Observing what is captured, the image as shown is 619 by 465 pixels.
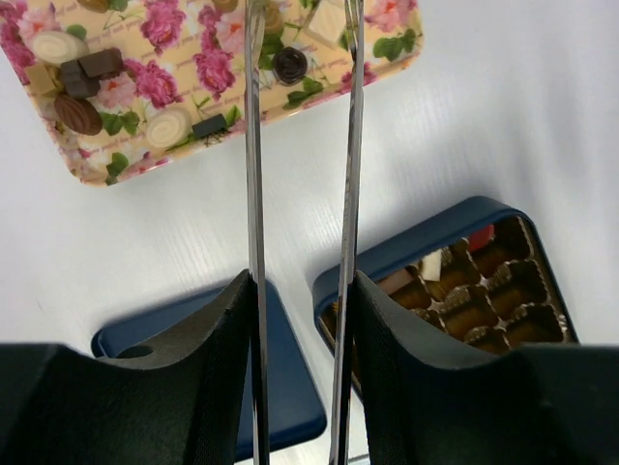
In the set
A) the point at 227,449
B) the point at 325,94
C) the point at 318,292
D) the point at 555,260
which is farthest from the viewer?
the point at 555,260

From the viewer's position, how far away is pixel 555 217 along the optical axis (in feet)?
1.104

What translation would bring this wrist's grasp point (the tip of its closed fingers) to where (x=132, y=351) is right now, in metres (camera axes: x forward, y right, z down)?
(-0.076, -0.031, 0.004)

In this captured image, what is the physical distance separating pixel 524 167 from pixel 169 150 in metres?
0.300

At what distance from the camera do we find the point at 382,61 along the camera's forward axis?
295mm

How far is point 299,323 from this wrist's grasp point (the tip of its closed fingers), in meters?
0.221

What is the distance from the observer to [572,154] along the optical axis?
32.1 centimetres

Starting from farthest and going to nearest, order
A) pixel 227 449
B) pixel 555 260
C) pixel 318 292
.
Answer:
pixel 555 260 → pixel 318 292 → pixel 227 449

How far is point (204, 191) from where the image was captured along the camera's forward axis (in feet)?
1.058

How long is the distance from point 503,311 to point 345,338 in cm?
24.3

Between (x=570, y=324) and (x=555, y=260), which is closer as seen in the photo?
(x=570, y=324)

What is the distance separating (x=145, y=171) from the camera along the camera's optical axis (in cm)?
30.0

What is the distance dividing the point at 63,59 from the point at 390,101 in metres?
0.250

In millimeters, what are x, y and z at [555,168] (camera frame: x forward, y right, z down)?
(324, 212, -57)

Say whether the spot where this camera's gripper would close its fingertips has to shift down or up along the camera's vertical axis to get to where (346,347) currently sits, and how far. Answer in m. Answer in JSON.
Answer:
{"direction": "down", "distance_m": 0.020}

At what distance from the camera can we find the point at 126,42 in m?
0.286

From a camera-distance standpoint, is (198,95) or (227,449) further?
(198,95)

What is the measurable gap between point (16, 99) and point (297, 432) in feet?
1.291

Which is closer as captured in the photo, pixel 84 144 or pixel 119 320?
pixel 84 144

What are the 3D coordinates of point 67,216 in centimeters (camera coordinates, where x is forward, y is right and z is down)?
(32.5, -21.0, -1.6)

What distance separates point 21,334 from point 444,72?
17.55 inches

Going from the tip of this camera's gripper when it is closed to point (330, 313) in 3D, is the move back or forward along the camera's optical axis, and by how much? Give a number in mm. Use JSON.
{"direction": "forward", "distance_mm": 157}

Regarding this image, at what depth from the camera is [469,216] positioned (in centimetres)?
29.6

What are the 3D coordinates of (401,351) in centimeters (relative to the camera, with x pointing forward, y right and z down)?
(7.3, 1.8, 2.2)

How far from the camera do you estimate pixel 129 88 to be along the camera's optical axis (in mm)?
295

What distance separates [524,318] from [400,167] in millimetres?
187

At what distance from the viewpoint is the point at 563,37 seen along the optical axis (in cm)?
29.6
